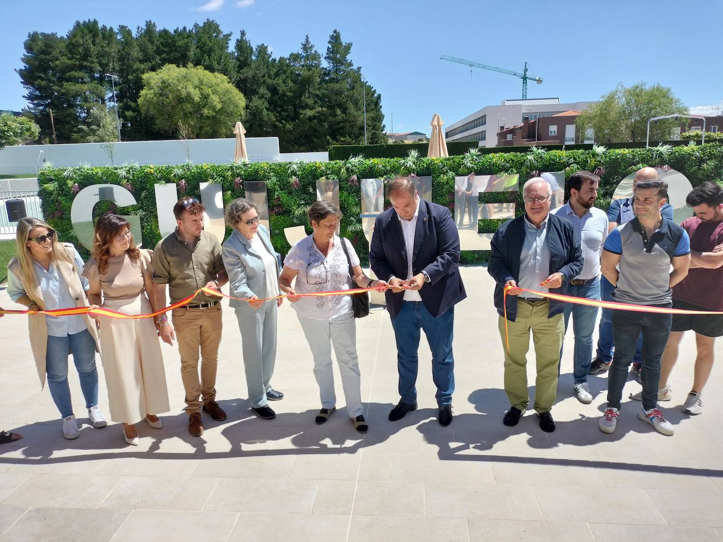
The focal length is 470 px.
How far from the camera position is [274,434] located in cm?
366

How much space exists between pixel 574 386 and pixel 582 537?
1970 millimetres

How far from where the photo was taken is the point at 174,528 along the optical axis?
264 cm

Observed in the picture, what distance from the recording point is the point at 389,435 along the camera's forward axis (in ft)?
11.7

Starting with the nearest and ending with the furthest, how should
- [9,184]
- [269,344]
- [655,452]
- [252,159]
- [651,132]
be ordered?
[655,452], [269,344], [9,184], [252,159], [651,132]

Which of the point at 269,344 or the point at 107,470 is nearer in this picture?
the point at 107,470

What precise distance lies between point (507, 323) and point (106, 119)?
151 feet

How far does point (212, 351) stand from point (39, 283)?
1376 millimetres

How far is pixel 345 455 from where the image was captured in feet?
10.9

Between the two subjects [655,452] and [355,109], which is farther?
[355,109]

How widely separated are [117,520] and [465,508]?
6.68 ft

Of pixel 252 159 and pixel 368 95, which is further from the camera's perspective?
pixel 368 95

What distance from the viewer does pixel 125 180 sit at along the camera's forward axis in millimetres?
10484

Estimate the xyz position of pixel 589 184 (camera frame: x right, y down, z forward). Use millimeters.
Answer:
(1948, -739, 3990)

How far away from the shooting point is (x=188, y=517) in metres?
2.73

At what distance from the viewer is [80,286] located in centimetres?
365

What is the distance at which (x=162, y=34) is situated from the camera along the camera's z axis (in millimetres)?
52344

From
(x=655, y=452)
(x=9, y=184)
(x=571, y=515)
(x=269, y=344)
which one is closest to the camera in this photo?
(x=571, y=515)

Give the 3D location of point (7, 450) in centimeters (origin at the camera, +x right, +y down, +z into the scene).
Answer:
(-271, 137, 357)

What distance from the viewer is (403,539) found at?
2.49 meters

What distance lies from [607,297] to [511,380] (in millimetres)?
1657

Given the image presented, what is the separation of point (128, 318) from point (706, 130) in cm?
8145

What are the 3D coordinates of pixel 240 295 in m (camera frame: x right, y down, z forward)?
(-0.93, 0.19, 3.59)
